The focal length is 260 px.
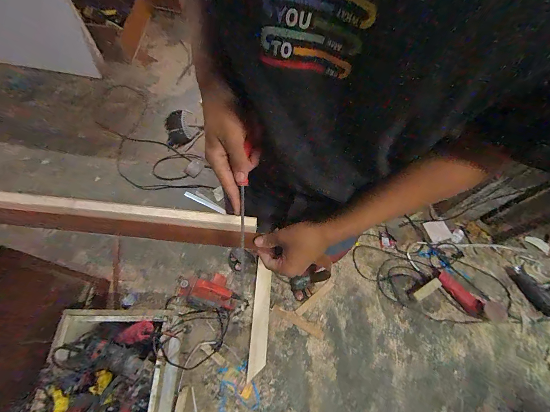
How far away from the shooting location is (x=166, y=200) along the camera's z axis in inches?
57.49

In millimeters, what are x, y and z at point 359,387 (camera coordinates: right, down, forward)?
(368, 786, 1131)

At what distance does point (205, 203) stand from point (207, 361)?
794 millimetres

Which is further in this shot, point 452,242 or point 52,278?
point 452,242

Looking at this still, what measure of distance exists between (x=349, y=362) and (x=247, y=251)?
2.262 feet

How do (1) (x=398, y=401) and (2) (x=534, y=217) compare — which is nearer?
(1) (x=398, y=401)

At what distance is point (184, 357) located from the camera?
1.095 meters

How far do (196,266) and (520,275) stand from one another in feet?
5.579

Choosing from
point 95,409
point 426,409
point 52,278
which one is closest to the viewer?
point 95,409

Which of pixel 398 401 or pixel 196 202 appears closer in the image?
pixel 398 401

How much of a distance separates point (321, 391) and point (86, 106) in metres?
1.992

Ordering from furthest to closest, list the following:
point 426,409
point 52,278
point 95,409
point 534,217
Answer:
point 534,217, point 426,409, point 52,278, point 95,409

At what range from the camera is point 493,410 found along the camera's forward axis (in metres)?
1.139

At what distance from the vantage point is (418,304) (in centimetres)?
129.0

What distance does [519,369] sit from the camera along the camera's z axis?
3.977 feet

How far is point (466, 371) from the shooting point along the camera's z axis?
1.184 m

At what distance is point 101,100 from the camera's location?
1.747 m

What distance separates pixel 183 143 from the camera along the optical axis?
5.371 ft

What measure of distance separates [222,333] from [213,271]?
27.9cm

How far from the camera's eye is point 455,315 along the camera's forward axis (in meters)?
1.271

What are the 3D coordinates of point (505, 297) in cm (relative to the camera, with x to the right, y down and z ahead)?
(117.5, 46.6, 132.8)

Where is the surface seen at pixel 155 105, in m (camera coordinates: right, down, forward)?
(-0.816, -0.683, 1.780)

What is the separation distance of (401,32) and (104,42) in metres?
2.140
